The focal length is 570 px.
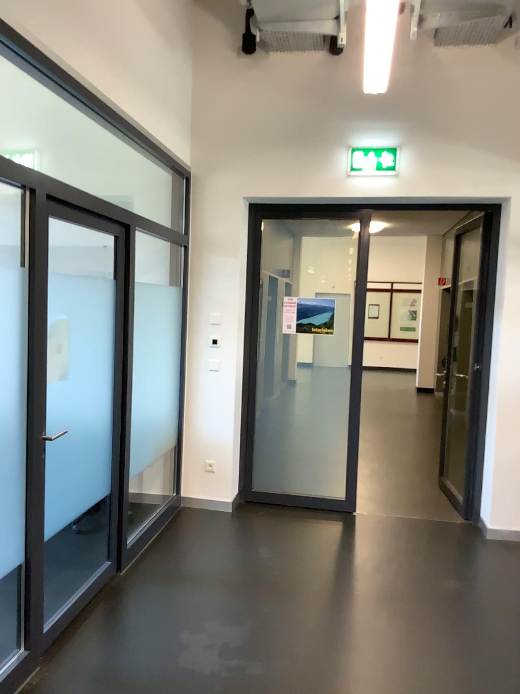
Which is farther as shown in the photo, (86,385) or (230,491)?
(230,491)

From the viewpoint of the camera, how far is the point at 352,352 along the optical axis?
4.50m

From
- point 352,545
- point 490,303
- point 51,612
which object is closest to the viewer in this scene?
point 51,612

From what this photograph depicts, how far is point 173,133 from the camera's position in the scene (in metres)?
4.03

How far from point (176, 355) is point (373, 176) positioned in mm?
2025

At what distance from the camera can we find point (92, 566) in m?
3.31

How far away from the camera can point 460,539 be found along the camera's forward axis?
403cm

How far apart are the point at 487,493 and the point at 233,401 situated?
2.00 metres

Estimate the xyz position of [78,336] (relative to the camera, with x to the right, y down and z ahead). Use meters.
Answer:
(-0.90, -0.02, 2.88)

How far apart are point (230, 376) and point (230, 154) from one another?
1689 mm

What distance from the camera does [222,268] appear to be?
14.4 feet

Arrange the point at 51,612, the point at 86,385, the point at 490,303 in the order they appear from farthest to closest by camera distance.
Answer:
the point at 490,303 → the point at 86,385 → the point at 51,612

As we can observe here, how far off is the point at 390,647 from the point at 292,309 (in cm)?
260

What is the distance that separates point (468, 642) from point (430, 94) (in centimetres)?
346

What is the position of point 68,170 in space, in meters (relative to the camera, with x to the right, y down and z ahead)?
(-1.38, -1.22, 4.15)

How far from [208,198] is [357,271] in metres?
1.29

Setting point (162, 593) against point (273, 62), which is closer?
point (162, 593)

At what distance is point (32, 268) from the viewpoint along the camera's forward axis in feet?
7.86

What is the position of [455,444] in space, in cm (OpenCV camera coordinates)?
(169, 90, 494)

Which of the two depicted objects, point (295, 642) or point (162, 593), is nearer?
point (295, 642)

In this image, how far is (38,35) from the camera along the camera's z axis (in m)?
2.32

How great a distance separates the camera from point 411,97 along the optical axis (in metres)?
4.09

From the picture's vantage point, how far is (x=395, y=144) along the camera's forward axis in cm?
412
